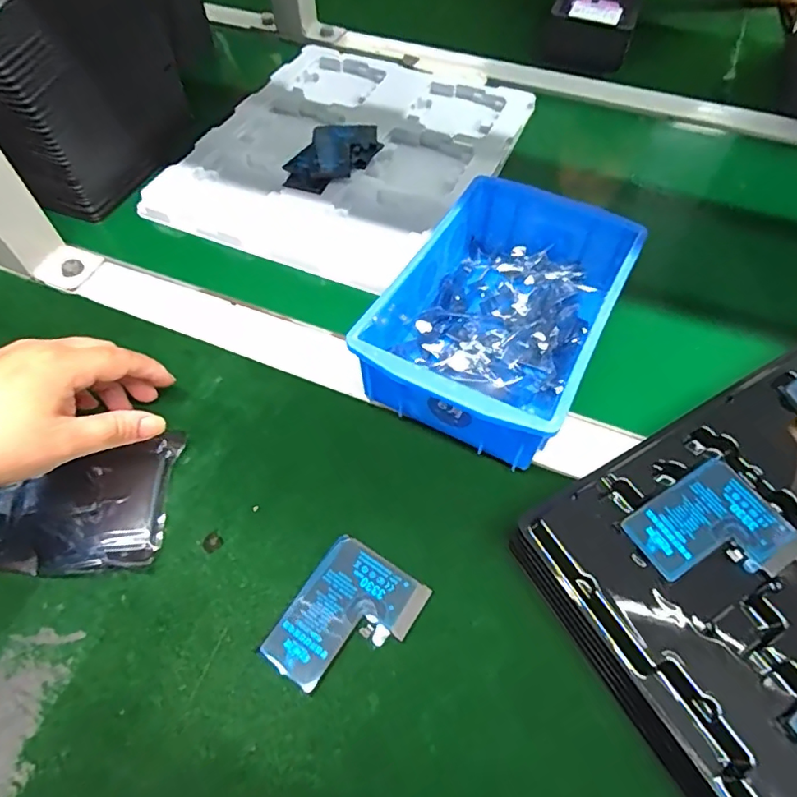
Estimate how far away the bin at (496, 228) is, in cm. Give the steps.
Endpoints: (544, 190), (432, 428)
Real size ≈ 18.1 cm
Apparent size = sqrt((544 - 432)^2 + (428 - 190)^2) = 263 px
Focal length ≈ 520 px
Depth = focal length * real size / apparent size = 520 * 18.1 / 263 = 35.8 cm
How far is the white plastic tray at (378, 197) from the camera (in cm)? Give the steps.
Endpoints: (137, 210), (533, 95)
Real size ≈ 39.8 cm
Apparent size = sqrt((533 - 137)^2 + (210 - 95)^2) = 412 px
Depth = focal length * real size / apparent size = 520 * 39.8 / 412 = 50.2 cm
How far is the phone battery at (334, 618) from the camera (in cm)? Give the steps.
Endpoints: (390, 562), (301, 689)
Real size ≈ 8.3 cm
Apparent size = sqrt((390 - 301)^2 + (689 - 562)^2) = 155 px
Depth = focal length * real size / apparent size = 520 * 8.3 / 155 = 27.8 cm
